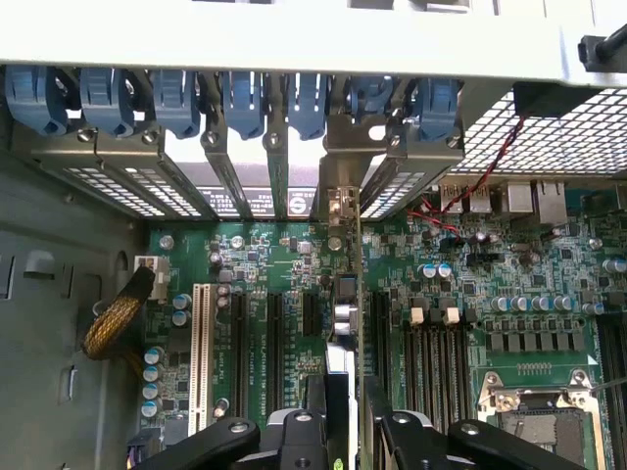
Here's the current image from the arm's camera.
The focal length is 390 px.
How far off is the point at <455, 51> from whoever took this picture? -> 0.091 meters
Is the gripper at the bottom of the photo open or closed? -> The gripper's fingers are nearly closed, with a narrow upright item between them.
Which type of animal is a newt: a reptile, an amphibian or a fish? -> A newt is an amphibian.
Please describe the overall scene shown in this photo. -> The photo shows the inside of a metal computer case containing a large green circuit board with slots, capacitors and a processor socket. A row of blue plastic latches runs along the top above the metal expansion slot covers, and red and black wires hang on the right. Black gripper fingers reach in from the bottom, around a narrow card standing upright on the board.
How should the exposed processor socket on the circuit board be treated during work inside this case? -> Avoid touching its contacts.
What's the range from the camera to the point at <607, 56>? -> 0.095 meters
